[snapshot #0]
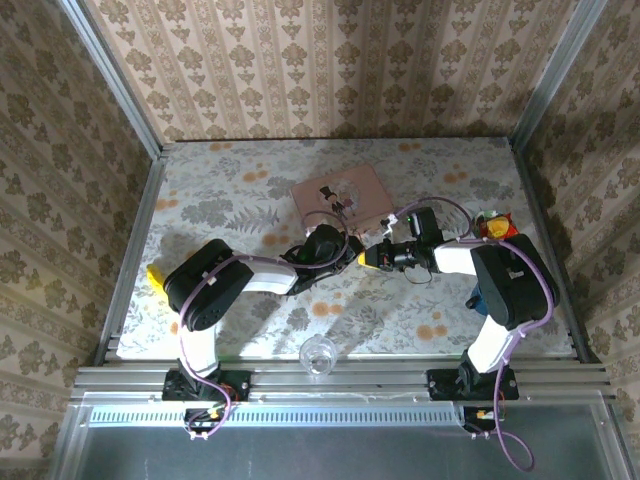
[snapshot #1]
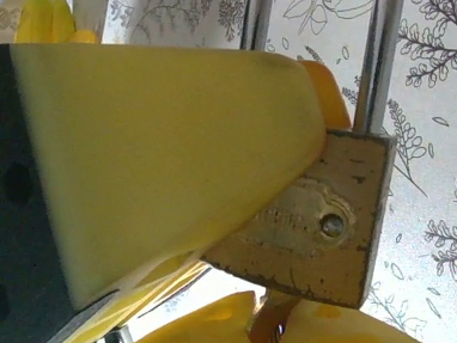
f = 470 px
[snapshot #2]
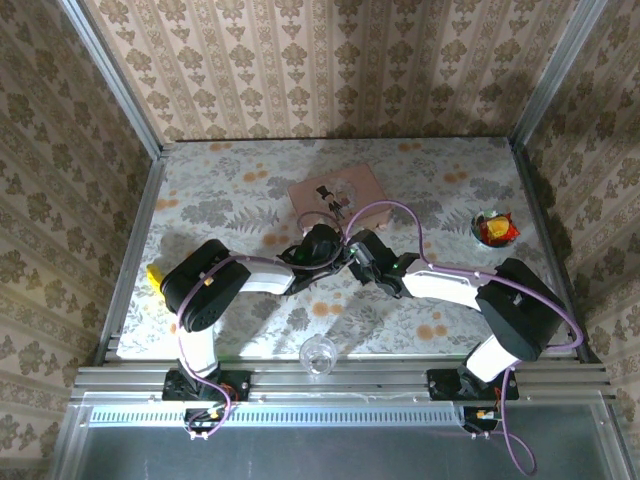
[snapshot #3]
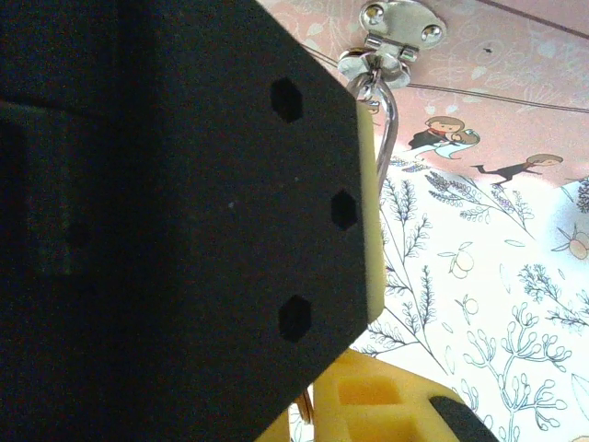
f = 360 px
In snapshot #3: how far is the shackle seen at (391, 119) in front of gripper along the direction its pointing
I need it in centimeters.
That'd be 5.7 cm.
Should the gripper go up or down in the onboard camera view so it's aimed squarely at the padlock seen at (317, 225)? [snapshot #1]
Should be up.
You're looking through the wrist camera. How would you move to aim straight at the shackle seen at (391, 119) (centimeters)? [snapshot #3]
About 3.2 cm to the right and 5.1 cm up.
